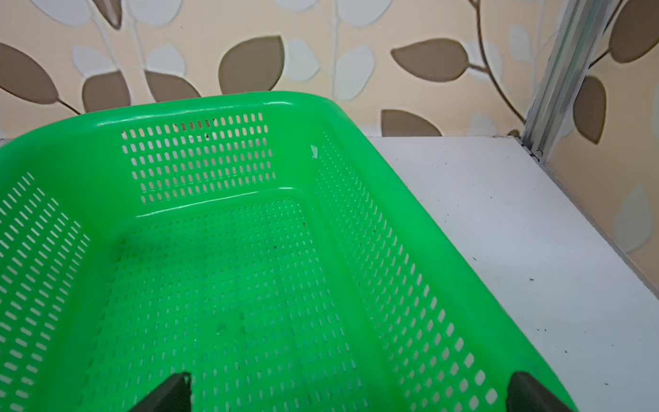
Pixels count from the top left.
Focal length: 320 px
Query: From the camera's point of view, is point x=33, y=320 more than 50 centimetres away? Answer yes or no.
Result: no
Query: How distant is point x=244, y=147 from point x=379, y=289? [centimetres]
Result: around 20.3 centimetres
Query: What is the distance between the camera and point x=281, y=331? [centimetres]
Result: around 23.6 centimetres
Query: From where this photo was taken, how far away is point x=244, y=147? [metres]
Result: around 0.333 metres
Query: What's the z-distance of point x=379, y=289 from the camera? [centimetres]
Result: around 20.8 centimetres
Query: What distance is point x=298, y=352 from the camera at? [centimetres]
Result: around 22.3 centimetres
